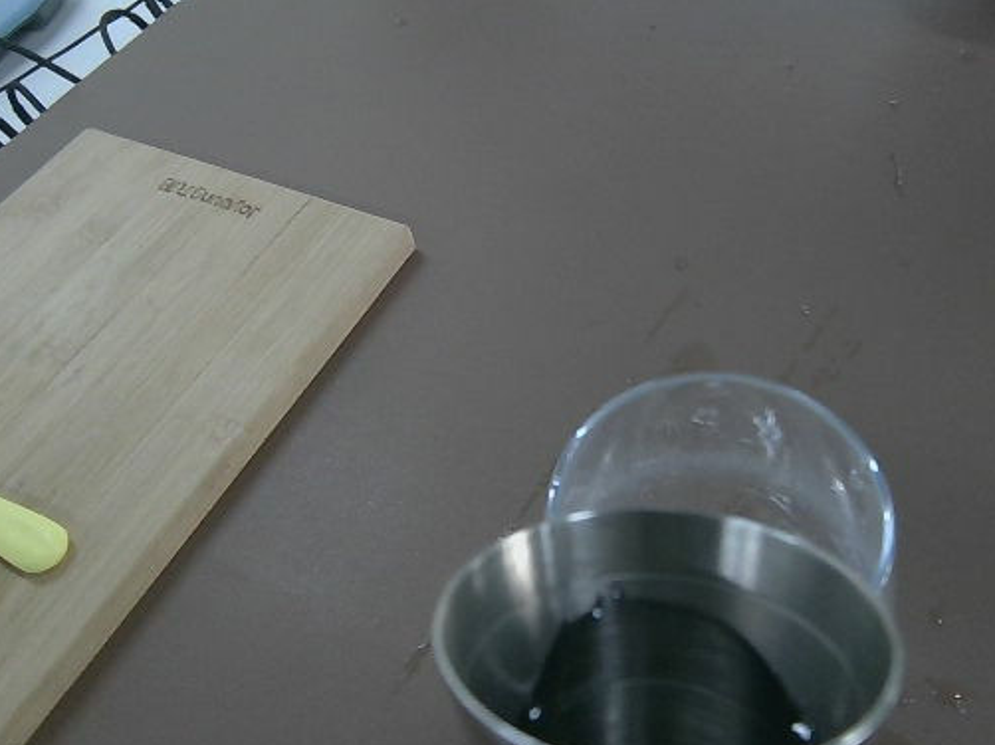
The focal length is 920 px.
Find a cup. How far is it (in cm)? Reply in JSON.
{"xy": [668, 680], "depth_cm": 20.0}
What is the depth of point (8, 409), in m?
0.433
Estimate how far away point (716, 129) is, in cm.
52.6
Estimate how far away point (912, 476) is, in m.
0.383
